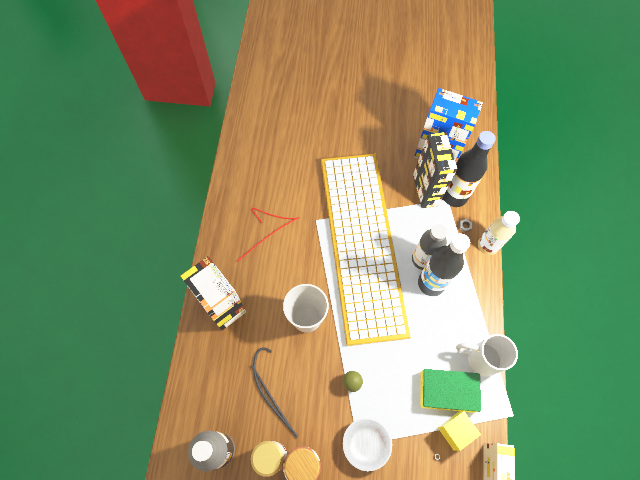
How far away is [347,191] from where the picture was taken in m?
1.122

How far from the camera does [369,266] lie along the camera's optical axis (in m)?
1.054

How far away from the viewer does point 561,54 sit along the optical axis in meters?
2.499

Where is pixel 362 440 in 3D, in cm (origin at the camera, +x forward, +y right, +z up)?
(93.6, 8.0, -37.6)

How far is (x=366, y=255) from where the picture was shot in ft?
3.489

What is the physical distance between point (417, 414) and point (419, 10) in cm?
104.1

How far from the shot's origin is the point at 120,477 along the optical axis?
5.762 ft

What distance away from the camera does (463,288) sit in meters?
1.055

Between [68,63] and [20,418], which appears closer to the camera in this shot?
[20,418]

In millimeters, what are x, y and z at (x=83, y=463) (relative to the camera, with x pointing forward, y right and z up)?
(1772, -840, -793)

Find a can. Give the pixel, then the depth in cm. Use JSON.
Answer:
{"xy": [268, 458], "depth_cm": 80.6}

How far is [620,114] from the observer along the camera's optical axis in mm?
2363

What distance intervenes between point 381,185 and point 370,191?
0.103ft

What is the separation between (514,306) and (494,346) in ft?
3.607

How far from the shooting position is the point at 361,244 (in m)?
1.073

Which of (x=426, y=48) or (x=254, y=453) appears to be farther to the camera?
(x=426, y=48)

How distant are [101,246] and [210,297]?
55.06 inches

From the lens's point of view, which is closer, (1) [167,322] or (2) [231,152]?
(2) [231,152]
